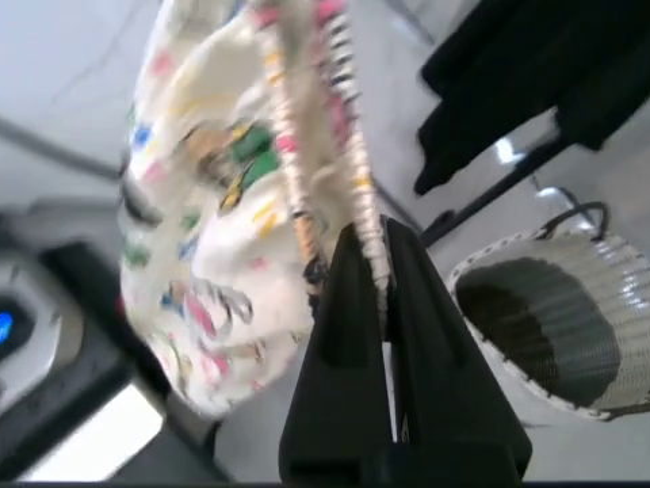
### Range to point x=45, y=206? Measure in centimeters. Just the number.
93.8

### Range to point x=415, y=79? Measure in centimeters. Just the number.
141.6

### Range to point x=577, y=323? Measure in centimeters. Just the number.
95.7

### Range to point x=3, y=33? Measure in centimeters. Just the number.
104.1

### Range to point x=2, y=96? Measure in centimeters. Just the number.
98.6

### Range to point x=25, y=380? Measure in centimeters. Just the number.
42.0

